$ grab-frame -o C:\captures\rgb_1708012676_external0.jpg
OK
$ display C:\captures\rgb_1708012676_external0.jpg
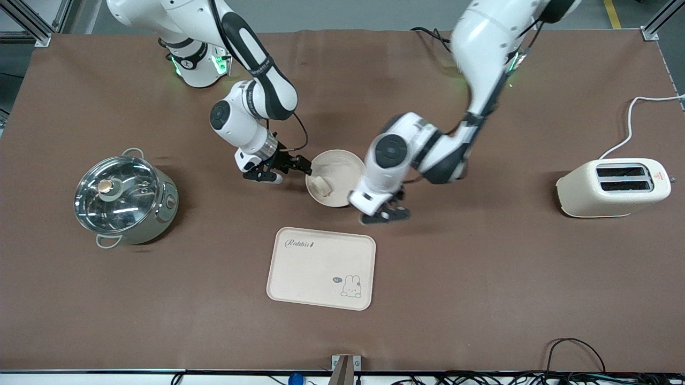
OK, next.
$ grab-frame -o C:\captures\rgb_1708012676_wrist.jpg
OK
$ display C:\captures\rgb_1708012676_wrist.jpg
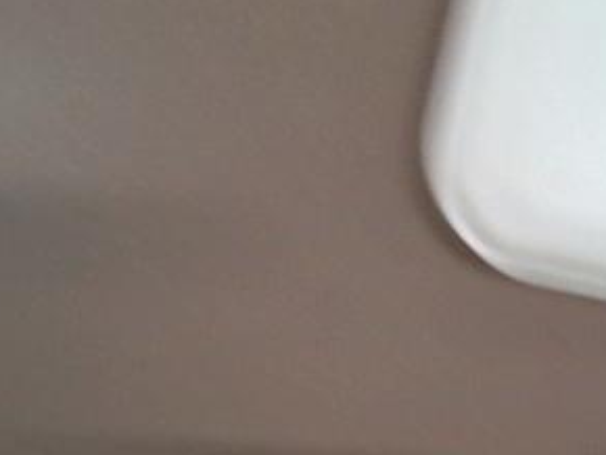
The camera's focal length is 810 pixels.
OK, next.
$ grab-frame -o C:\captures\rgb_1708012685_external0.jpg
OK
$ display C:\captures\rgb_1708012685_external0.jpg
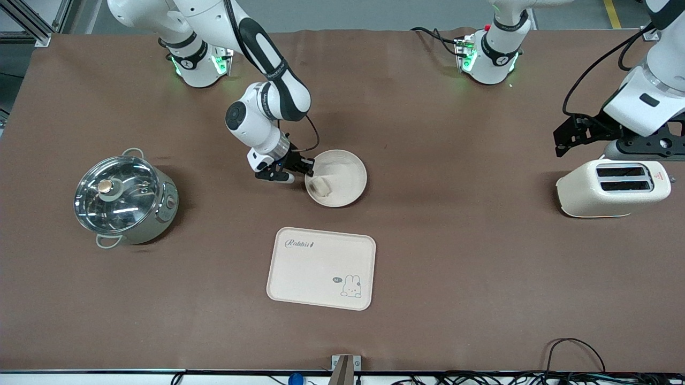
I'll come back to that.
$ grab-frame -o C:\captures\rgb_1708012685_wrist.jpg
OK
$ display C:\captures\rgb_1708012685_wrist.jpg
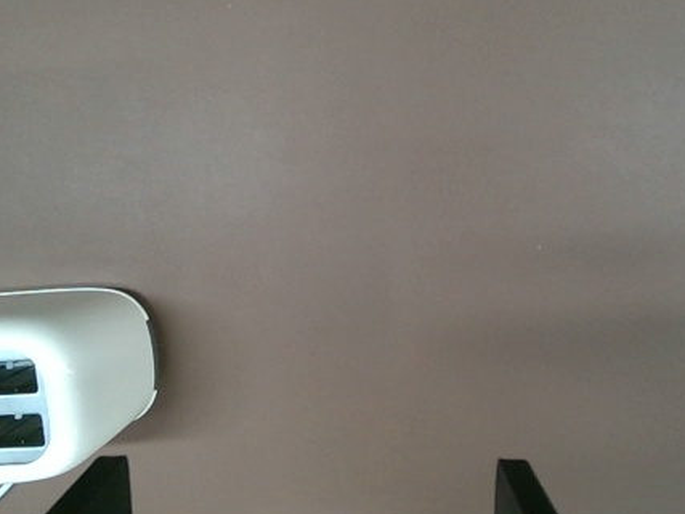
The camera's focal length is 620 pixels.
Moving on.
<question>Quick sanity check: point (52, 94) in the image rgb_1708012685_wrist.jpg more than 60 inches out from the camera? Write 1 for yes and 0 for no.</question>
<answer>0</answer>
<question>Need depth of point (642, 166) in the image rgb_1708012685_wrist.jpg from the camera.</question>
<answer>22.5 inches</answer>
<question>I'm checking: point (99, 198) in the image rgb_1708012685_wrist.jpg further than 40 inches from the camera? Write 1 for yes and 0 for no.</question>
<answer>0</answer>
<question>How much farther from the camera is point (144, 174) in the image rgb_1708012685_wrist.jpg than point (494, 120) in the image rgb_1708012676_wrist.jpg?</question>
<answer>14.7 inches</answer>
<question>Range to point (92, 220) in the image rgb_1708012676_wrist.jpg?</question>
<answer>9.7 inches</answer>
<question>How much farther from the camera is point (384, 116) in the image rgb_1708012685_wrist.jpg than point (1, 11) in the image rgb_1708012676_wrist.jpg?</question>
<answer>13.3 inches</answer>
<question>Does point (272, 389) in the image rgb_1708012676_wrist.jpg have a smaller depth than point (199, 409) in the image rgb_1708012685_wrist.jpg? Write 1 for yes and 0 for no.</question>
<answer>1</answer>
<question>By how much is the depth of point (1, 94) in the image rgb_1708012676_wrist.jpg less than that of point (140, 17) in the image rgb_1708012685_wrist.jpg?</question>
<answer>13.5 inches</answer>
